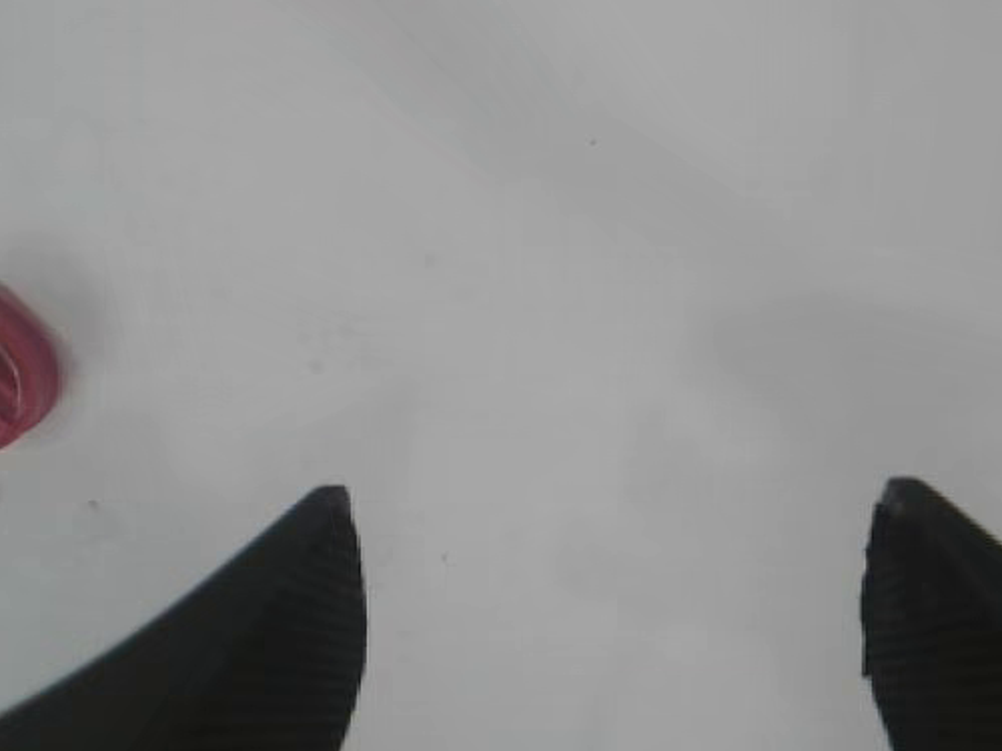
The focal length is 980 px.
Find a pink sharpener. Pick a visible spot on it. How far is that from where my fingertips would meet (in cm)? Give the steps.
Where the fingertips would meet: pixel (611, 511), depth ≈ 12.1 cm
Pink sharpener: pixel (9, 369), depth ≈ 25.6 cm
Forward = object depth - fingertip depth = 25.6 - 12.1 = 13.5 cm
Right of the fingertips ≈ -15.6 cm
Down from the fingertips ≈ -0.9 cm
Distance = sqrt(forward^2 + right^2 + down^2) = sqrt(13.5^2 + (-15.6)^2 + (-0.9)^2) = 20.6 cm
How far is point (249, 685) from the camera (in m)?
0.08
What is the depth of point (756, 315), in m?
0.30
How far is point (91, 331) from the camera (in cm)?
27.2
